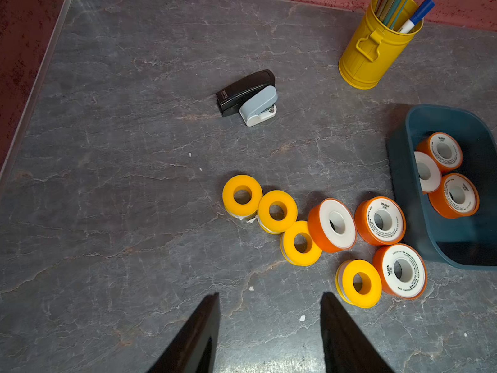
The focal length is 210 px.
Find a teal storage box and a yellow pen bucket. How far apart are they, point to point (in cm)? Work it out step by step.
Teal storage box: pixel (476, 249), depth: about 35.1 cm
Yellow pen bucket: pixel (373, 52), depth: about 35.4 cm
Offset across the image: about 35.6 cm
Depth offset = 35.4 - 35.1 = 0.3 cm
Straight-line distance = sqrt(offset across the image^2 + depth offset^2) = sqrt(35.6^2 + 0.3^2) = 35.6 cm
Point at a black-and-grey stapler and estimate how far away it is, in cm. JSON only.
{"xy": [250, 96], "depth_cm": 34.6}
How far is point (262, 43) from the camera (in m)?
0.426
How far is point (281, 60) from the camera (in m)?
0.420
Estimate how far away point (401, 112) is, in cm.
42.7
